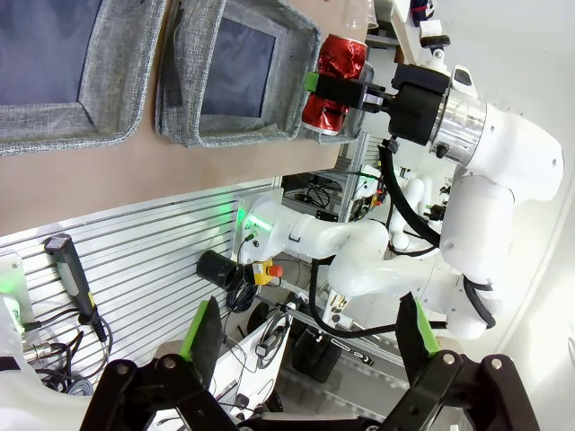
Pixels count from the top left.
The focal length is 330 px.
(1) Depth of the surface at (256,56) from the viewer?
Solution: approx. 515 mm
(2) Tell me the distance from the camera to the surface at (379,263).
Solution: approx. 787 mm
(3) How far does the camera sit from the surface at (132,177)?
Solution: approx. 398 mm
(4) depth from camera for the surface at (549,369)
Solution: approx. 1906 mm
